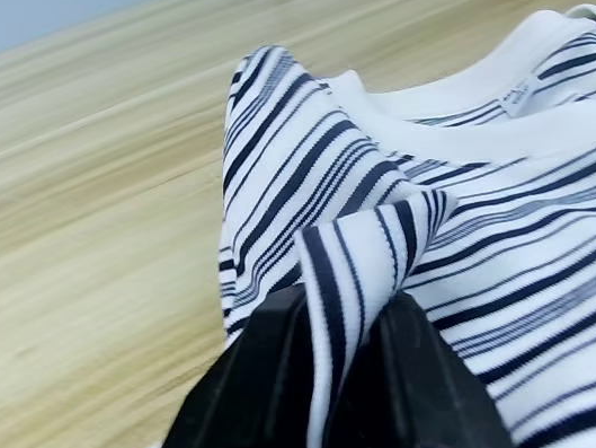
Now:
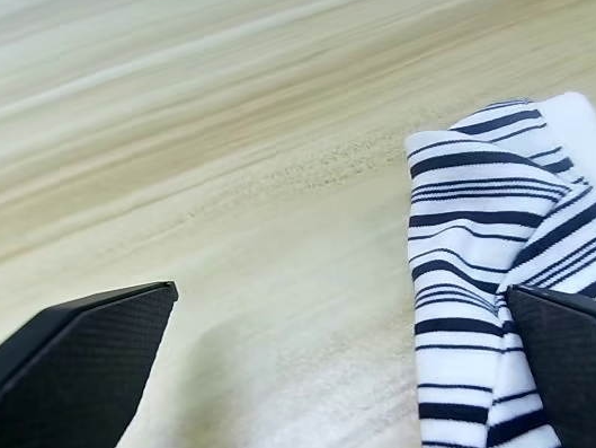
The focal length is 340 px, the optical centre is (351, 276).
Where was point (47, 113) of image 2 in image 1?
[87, 129]
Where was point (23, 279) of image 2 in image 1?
[84, 233]
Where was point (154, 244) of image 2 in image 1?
[189, 199]
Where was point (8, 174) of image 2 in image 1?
[60, 171]
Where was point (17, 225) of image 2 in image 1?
[74, 201]
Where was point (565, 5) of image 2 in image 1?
[507, 12]
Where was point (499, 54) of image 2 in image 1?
[455, 50]
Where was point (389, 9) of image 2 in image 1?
[364, 31]
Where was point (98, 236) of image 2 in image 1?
[143, 200]
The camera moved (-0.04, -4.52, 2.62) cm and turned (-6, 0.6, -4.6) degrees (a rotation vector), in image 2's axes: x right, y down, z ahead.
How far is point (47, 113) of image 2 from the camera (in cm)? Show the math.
Match in image 1: (87, 129)
Lens distortion: small
Corrected for the turn = (87, 129) rotated by (6, -0.6, 4.6) degrees = (81, 60)
Disparity in y = 60 − 113 = -53 px
Pixels from centre = 60 − 276 = -216 px
Depth = (focal length × move down − pixels from centre × move ahead) / disparity = (340 × (-4.52) − (-216) × 2.62) / (-53) = (-1536.8 − (-565.92)) / (-53) = -970.88 / (-53) = 18.3 cm
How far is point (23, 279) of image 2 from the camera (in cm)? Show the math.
Match in image 1: (84, 233)
Lens distortion: small
Corrected for the turn = (84, 233) rotated by (6, -0.6, 4.6) degrees = (78, 173)
Disparity in y = 173 − 279 = -106 px
Pixels from centre = 173 − 276 = -103 px
Depth = (focal length × move down − pixels from centre × move ahead) / disparity = (340 × (-4.52) − (-103) × 2.62) / (-106) = (-1536.8 − (-269.86)) / (-106) = -1266.94 / (-106) = 12.0 cm
